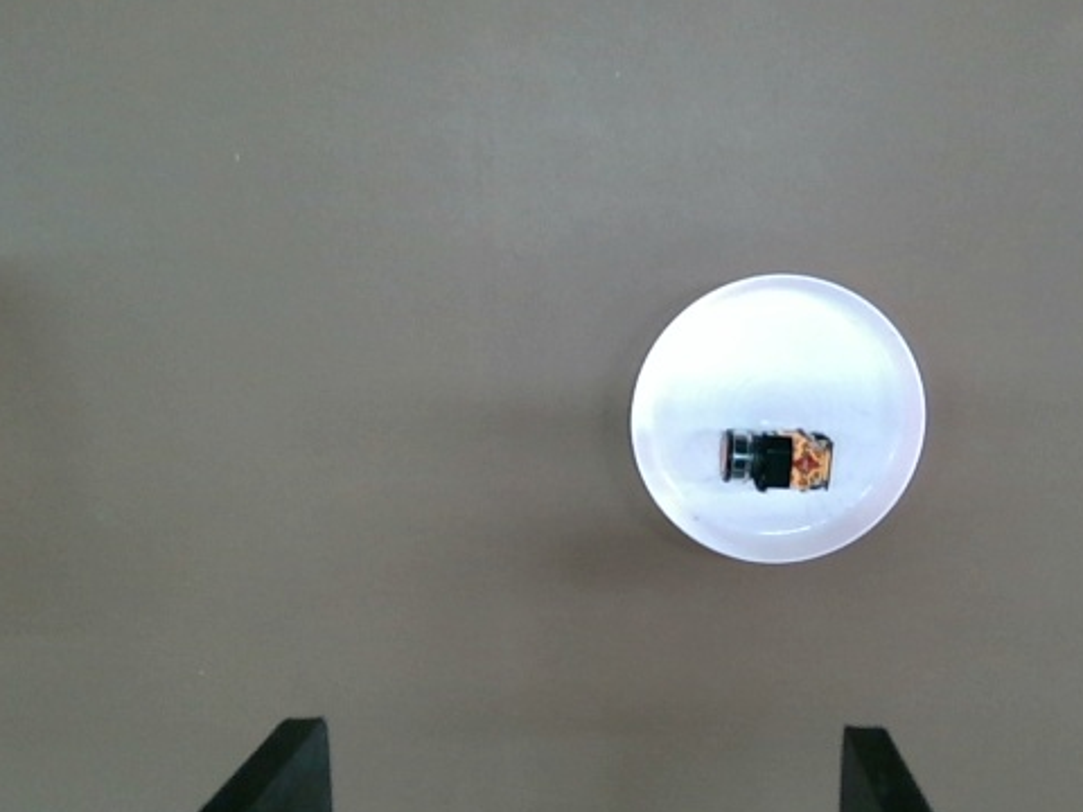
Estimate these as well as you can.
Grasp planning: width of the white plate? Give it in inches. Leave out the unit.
7.3

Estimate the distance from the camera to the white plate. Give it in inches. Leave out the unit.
21.9

